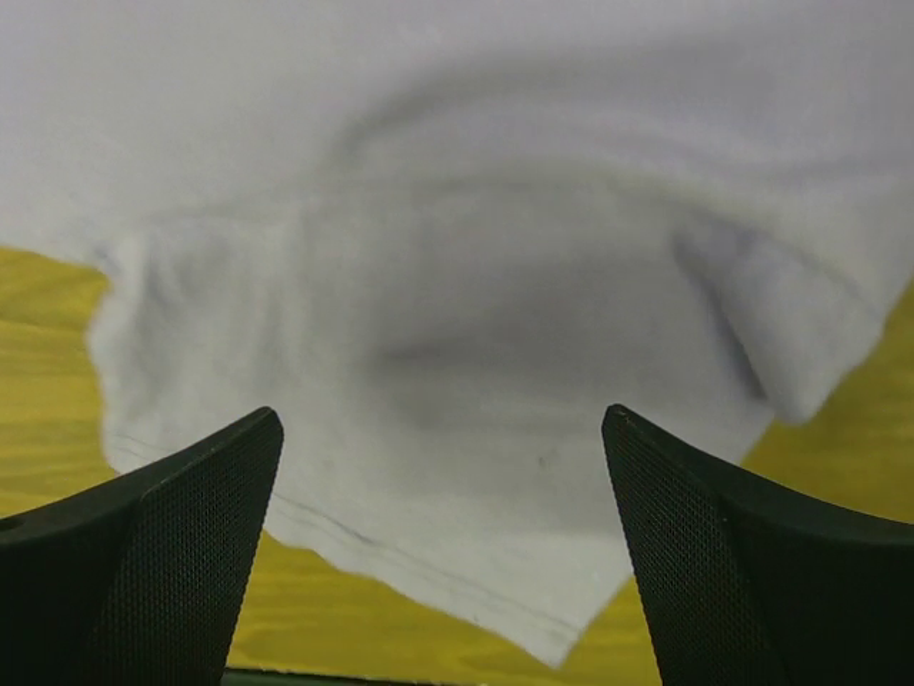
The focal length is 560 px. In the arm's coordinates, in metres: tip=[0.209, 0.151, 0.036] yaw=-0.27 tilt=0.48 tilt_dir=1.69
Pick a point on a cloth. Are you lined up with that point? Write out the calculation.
Cloth: pixel (436, 229)
Spot straight below the gripper: (456, 375)
Error right in the picture ~ -0.005 m
Error up in the picture ~ 0.045 m
Picture right, in the arm's axes = (cos(yaw), sin(yaw)) = (cos(-0.27), sin(-0.27)) = (0.964, -0.267)
Picture up, in the arm's axes = (-sin(yaw), cos(yaw)) = (0.267, 0.964)
Move = error right * picture right + error up * picture up = -0.005 * (0.964, -0.267) + 0.045 * (0.267, 0.964) = (0.007, 0.045) m
Goal = tip + move = (0.209, 0.151) + (0.007, 0.045) = (0.216, 0.196) m
Distance to move = sqrt(0.007**2 + 0.045**2) = 0.046 m
Lined up (within 0.02 m)? 0.046 >= 0.02, so no
